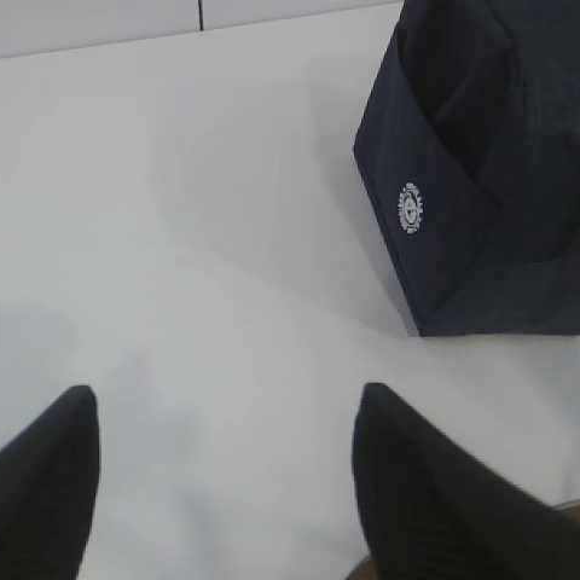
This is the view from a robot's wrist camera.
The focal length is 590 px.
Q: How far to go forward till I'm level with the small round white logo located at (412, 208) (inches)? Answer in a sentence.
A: Along the gripper's pointing direction, the small round white logo located at (412, 208) lies ahead of the fingertips by 11.5 in.
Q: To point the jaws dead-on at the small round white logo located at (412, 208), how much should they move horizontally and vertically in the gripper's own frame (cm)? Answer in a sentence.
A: Aligning the claw with the small round white logo located at (412, 208) in gripper coordinates takes 13.1 cm to the right and 3.3 cm down.
